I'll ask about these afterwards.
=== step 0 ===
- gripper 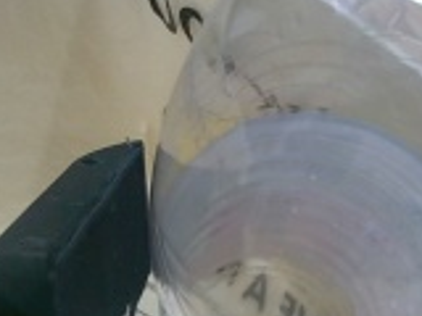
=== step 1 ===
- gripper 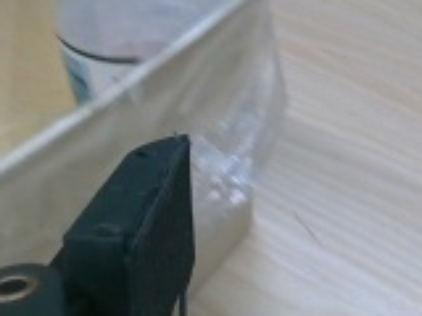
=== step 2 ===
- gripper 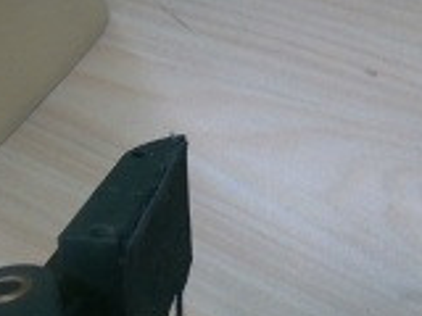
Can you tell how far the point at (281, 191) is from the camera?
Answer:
7.6 inches
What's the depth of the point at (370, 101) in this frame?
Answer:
8.2 inches
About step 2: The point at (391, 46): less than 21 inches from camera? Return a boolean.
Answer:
True
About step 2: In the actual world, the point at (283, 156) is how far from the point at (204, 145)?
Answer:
1.2 inches
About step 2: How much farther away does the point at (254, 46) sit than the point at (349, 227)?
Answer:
2.1 inches
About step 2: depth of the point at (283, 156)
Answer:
7.9 inches
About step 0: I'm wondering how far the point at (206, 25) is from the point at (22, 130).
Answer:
3.1 inches
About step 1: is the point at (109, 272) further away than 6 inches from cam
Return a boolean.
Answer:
False
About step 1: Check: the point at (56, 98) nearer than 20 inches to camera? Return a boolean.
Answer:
True
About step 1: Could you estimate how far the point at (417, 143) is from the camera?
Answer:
13.1 inches
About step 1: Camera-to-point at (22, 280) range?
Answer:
2.8 inches
